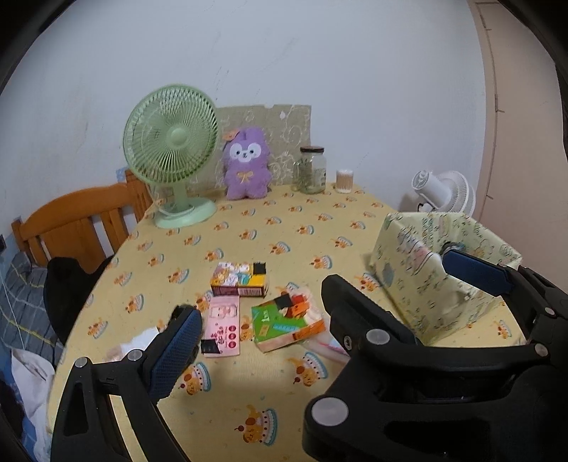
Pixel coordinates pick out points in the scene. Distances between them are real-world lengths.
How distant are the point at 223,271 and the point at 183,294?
72mm

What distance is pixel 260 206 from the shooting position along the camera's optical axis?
566mm

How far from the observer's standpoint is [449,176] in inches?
26.91

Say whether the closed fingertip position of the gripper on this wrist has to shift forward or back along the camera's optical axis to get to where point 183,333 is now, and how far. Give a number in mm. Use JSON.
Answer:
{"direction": "back", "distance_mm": 43}

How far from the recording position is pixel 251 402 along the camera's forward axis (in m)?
0.165

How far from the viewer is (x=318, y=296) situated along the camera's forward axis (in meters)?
0.288

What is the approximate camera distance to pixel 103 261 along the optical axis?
0.679m

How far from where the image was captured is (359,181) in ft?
2.576

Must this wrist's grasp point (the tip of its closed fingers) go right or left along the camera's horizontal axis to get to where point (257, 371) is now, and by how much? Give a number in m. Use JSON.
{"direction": "left", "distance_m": 0.029}

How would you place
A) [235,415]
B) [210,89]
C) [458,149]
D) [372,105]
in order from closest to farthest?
1. [235,415]
2. [210,89]
3. [372,105]
4. [458,149]

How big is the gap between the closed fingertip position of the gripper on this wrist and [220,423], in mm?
136

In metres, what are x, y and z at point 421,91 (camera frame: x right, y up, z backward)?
(0.566, 0.657, -0.609)

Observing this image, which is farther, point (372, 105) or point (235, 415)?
point (372, 105)

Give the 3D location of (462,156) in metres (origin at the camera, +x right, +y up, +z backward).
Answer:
(0.926, 0.485, -0.796)

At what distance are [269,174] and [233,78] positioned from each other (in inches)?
13.50

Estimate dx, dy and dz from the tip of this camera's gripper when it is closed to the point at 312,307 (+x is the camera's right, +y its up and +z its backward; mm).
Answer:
(27, -25, -85)

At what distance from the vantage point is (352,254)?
0.369 m

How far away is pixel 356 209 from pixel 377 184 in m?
0.362

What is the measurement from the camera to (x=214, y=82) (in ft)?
1.651

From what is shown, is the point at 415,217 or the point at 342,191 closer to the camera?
the point at 415,217

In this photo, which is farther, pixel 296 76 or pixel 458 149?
pixel 458 149

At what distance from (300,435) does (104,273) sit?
0.429m

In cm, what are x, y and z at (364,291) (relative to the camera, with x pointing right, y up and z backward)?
(11.0, -6.1, -29.1)

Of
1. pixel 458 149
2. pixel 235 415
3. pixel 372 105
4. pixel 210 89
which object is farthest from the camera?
pixel 458 149

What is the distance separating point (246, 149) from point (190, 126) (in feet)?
0.775

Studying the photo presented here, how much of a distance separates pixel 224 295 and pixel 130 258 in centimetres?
25.4

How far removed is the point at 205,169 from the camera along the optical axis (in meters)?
0.649
